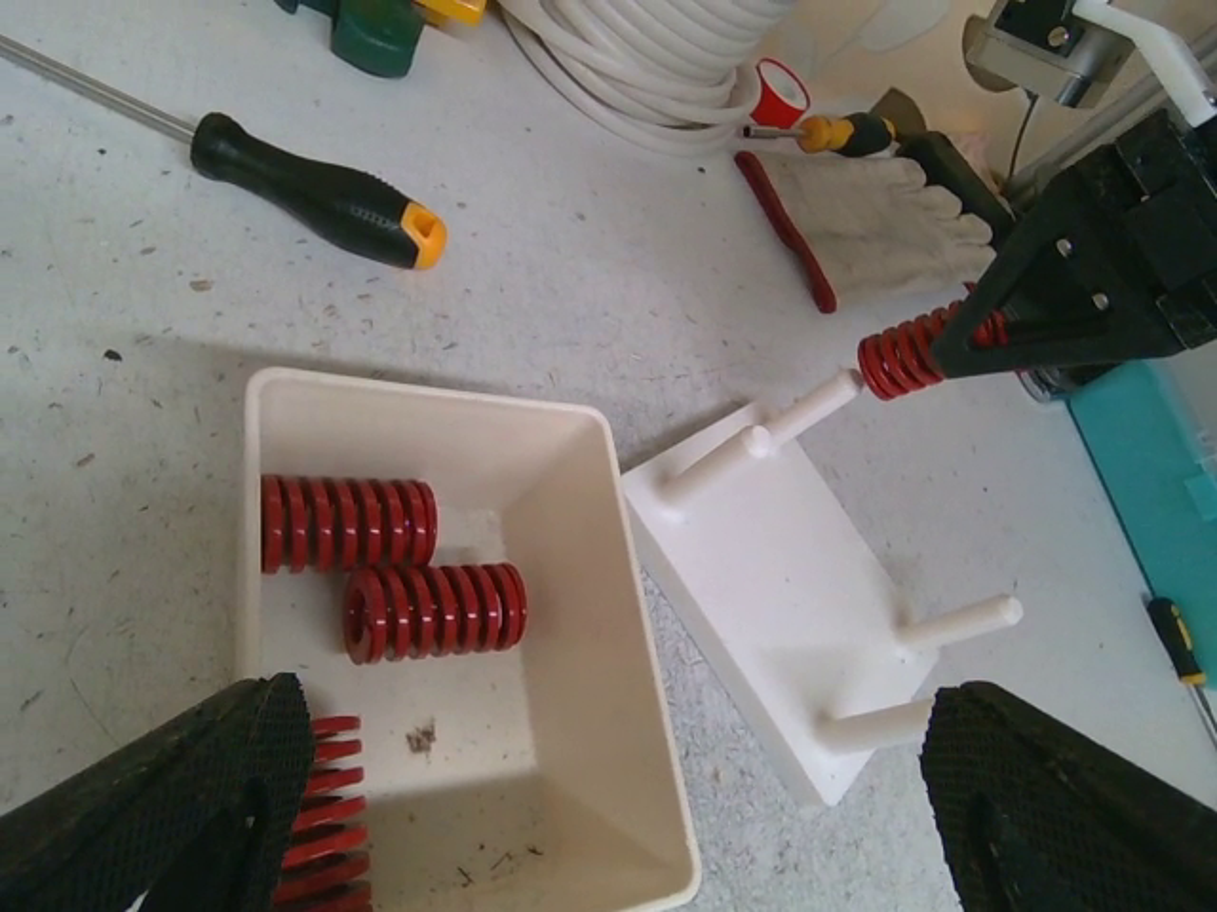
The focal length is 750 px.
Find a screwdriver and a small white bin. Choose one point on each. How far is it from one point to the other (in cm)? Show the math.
Screwdriver: at (352, 209), depth ≈ 28.8 cm
Small white bin: at (542, 802), depth ≈ 24.6 cm
Gap across the image ≈ 22.6 cm
Depth gap = 28.8 - 24.6 = 4.2 cm
Distance = sqrt(gap across the image^2 + depth gap^2) = sqrt(22.6^2 + 4.2^2) = 23.0 cm
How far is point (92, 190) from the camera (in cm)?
26.0
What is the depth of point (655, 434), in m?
0.355
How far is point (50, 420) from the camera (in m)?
0.221
